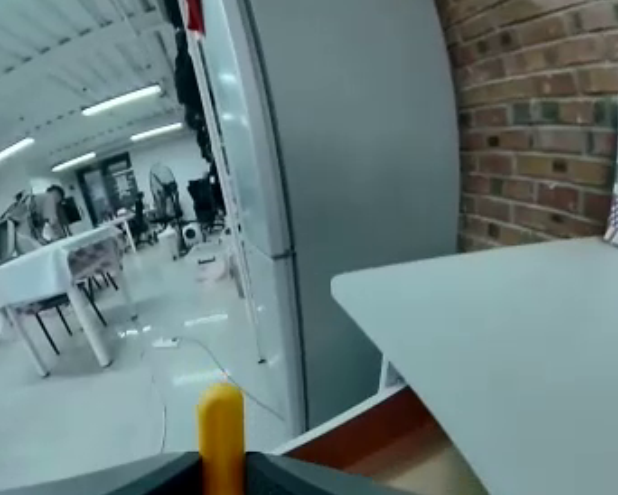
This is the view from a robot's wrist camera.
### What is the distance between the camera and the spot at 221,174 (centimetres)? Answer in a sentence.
The depth of the spot at 221,174 is 103.8 centimetres.

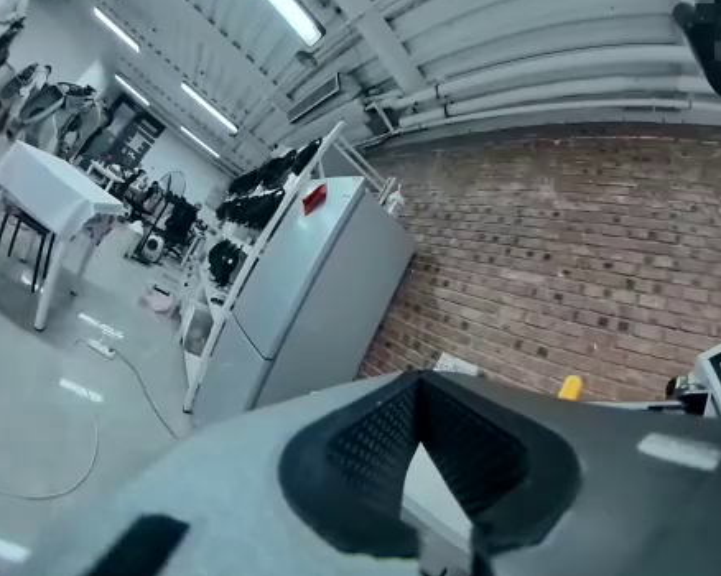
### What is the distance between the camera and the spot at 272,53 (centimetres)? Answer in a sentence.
The depth of the spot at 272,53 is 202.3 centimetres.

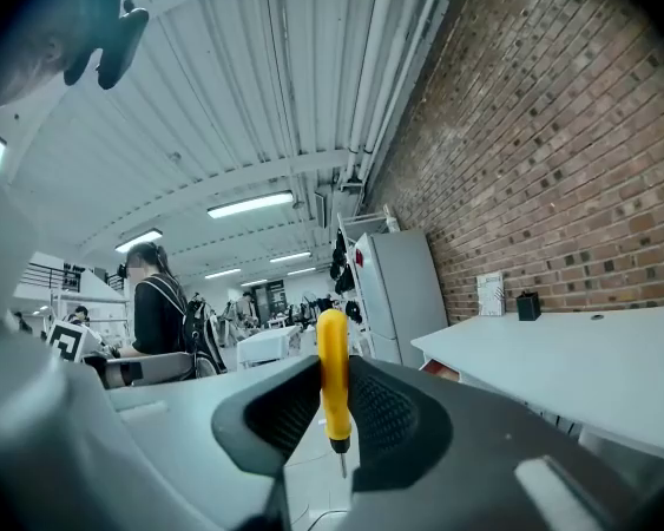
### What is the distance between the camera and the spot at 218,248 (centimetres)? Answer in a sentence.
The depth of the spot at 218,248 is 375.4 centimetres.

